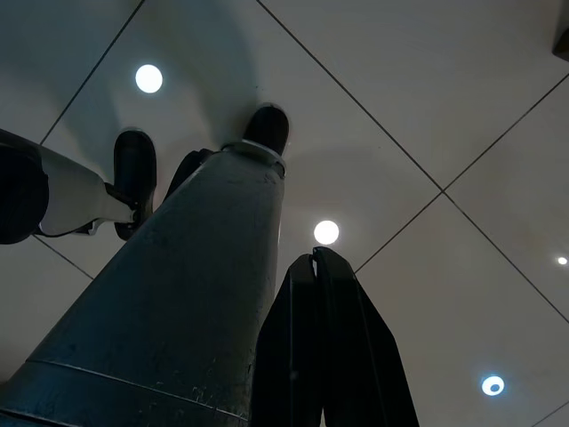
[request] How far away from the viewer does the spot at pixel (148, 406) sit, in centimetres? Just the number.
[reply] 8.2
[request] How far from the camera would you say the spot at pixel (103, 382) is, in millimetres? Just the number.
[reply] 84
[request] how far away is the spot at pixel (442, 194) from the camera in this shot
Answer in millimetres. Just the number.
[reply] 624
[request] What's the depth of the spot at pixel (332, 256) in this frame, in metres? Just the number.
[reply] 0.095
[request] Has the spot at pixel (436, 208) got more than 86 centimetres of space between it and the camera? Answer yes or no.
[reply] no
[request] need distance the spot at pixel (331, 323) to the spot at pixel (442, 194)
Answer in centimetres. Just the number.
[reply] 61.1
